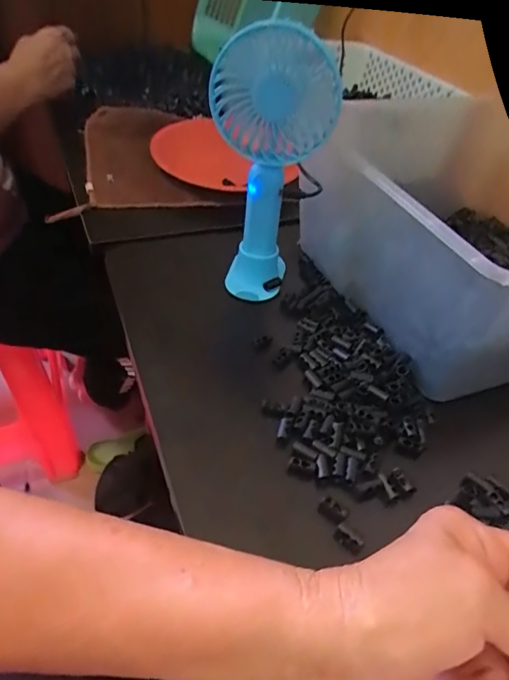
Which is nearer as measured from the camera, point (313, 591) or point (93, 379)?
point (313, 591)

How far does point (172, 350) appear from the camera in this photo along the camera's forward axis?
69.9cm

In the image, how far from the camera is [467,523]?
237 mm

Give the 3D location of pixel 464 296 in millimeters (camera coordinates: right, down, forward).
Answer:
(137, -29, 323)

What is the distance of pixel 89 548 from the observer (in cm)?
24.8

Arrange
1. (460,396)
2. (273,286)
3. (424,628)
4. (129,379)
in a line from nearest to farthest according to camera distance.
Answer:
(424,628), (460,396), (273,286), (129,379)

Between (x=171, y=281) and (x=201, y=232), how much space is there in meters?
0.080

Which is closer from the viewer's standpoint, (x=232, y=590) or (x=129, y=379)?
(x=232, y=590)

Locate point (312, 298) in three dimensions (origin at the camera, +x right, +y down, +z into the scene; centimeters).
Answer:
(5.6, -3.9, 47.5)

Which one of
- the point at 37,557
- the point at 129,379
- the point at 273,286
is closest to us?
the point at 37,557

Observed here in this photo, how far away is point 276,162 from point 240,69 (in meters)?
0.076

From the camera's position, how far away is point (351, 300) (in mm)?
473

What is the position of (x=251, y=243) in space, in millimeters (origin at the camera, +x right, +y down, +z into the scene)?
(-3, -93, 478)

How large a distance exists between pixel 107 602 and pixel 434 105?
0.633 m

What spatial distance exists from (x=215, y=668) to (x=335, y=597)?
6.6cm

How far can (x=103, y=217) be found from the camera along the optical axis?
587 millimetres

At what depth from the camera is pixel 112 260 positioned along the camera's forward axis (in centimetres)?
55.4

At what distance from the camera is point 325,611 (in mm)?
213

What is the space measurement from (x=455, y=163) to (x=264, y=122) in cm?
36.9

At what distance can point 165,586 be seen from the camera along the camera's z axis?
0.228 metres

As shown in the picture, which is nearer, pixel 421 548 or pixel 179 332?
pixel 421 548

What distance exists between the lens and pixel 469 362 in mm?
357
